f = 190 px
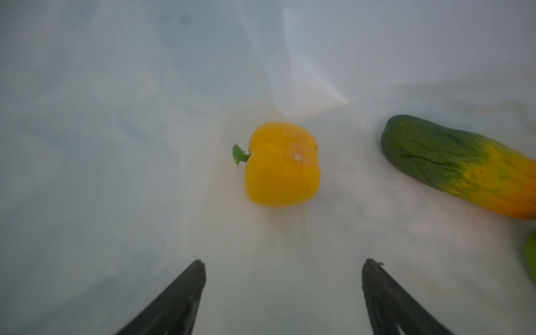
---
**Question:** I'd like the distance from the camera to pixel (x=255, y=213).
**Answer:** 18.6 cm.

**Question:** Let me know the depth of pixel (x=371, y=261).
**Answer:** 8.9 cm.

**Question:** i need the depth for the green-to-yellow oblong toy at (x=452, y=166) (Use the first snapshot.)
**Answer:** 15.1 cm.

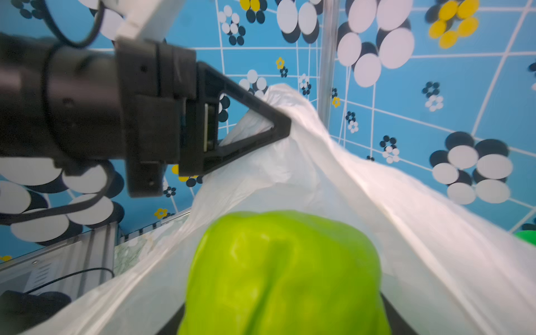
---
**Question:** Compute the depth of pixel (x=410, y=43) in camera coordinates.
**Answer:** 48.8 cm.

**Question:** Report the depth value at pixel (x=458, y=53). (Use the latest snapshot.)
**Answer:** 42.3 cm.

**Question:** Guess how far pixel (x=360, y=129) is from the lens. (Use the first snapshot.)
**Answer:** 21.7 cm.

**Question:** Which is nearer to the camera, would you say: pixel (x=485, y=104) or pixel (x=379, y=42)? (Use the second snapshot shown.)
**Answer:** Pixel (x=485, y=104).

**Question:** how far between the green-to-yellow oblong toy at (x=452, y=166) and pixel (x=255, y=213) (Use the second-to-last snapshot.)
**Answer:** 17.4 cm.

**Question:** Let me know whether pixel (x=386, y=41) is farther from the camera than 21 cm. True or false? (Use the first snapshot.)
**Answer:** True.

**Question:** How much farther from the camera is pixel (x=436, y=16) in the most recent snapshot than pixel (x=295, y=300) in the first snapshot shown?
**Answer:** 28.3 cm.

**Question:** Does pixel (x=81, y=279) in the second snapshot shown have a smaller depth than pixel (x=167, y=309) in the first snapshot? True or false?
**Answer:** False.

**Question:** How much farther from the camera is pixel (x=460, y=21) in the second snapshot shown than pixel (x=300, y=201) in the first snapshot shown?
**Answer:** 25.2 cm.

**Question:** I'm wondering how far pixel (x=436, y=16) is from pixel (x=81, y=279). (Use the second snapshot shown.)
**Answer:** 91.4 cm.

